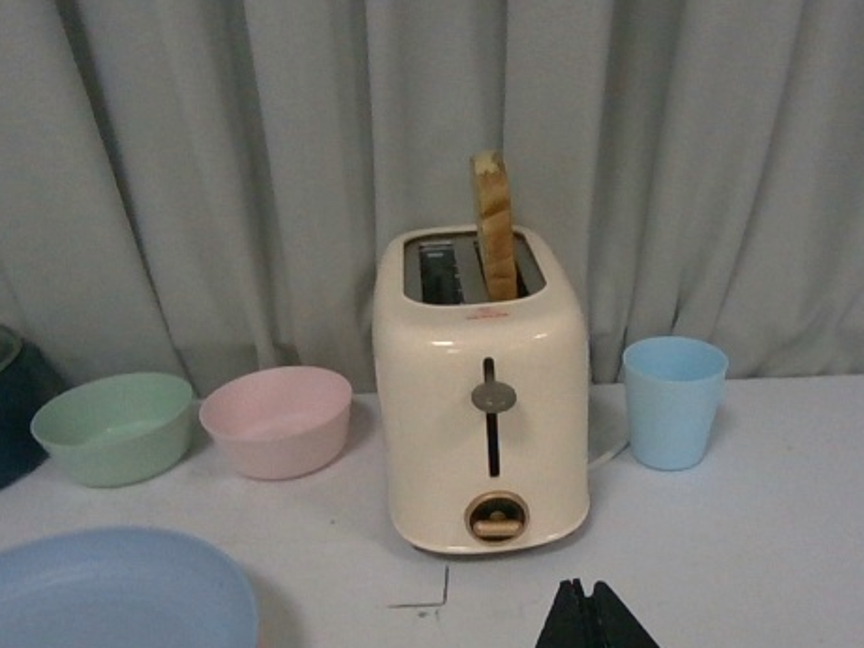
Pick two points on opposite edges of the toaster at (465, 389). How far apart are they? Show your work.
Real size ≈ 12.3 cm
Endpoints: (377, 397), (587, 380)
Apparent size = sqrt((587 - 377)^2 + (397 - 380)^2) = 211 px
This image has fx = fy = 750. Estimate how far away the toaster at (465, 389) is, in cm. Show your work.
Depth = focal length * real size / apparent size = 750 * 12.3 / 211 = 43.7 cm
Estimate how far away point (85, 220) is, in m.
0.565
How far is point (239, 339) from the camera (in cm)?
64.4
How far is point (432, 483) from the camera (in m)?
0.443
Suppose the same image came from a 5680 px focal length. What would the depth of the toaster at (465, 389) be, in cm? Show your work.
Depth = focal length * real size / apparent size = 5680 * 12.3 / 211 = 331.1 cm
